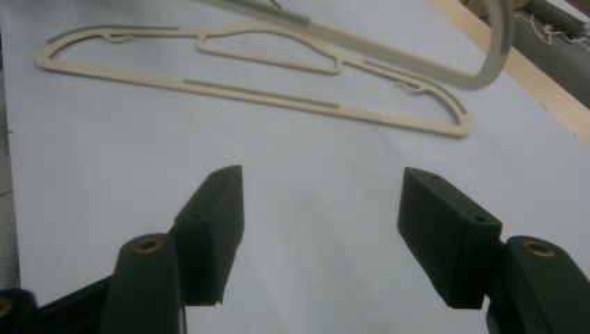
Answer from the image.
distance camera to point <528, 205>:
0.267 m.
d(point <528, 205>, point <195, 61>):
0.340 m.
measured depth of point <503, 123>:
0.319 m.
